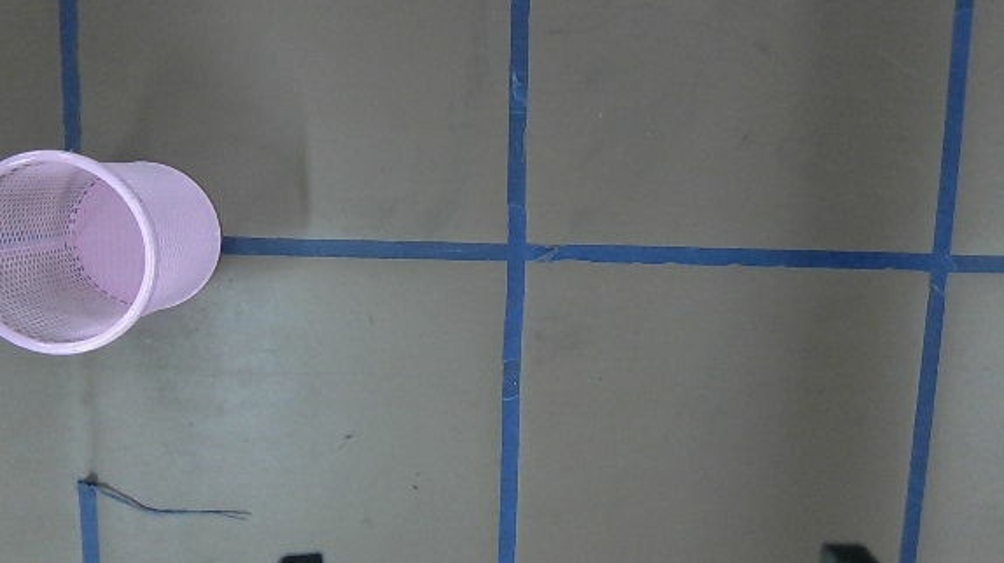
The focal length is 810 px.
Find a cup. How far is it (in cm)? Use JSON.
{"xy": [76, 249], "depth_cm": 44.9}
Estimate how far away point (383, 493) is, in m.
0.476
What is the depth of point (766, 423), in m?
0.469
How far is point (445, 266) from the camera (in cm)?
45.7
